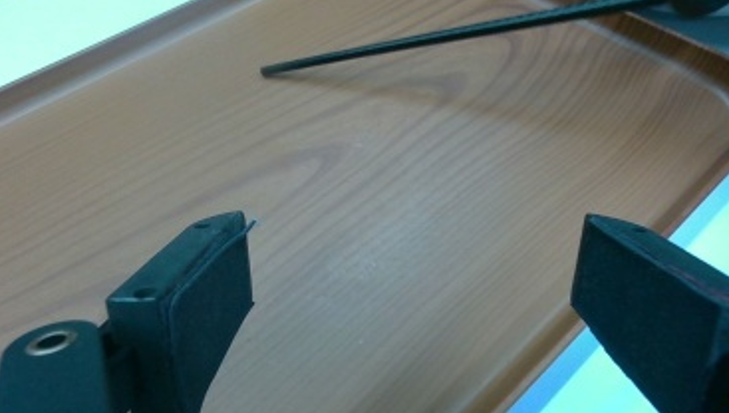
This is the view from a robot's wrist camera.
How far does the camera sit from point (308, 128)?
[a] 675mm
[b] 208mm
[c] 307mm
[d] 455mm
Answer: b
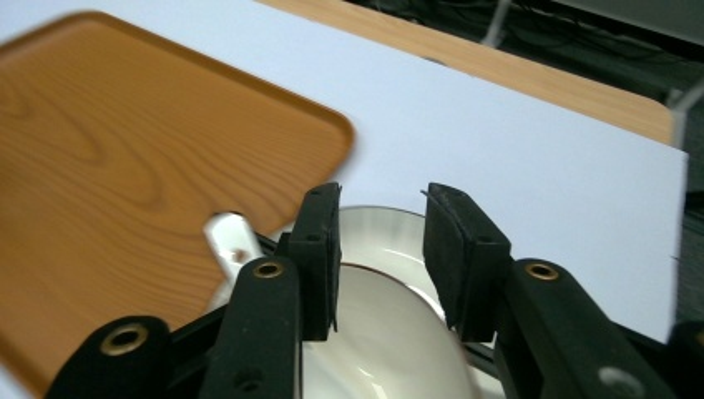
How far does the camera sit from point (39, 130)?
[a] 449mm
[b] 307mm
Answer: b
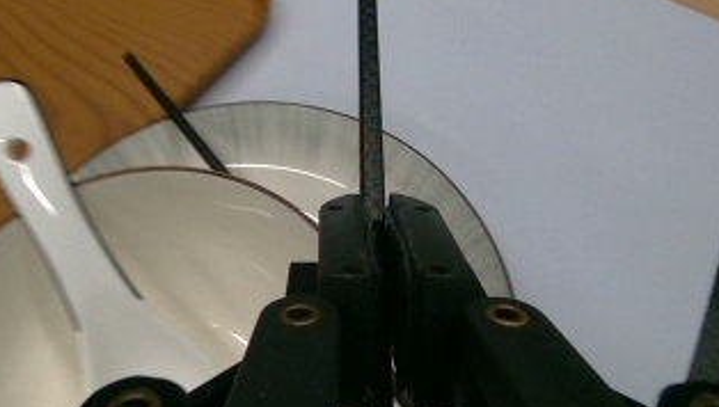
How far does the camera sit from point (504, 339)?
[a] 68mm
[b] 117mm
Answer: a
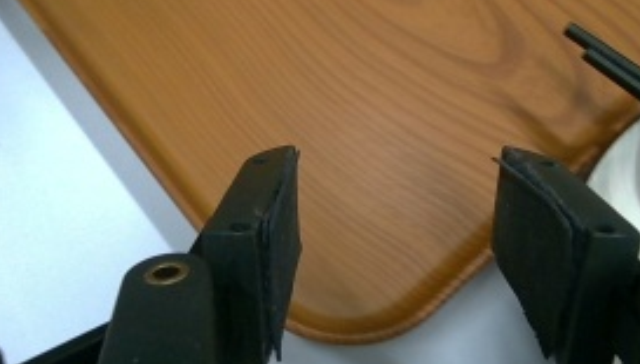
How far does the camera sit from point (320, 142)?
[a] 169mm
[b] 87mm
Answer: a
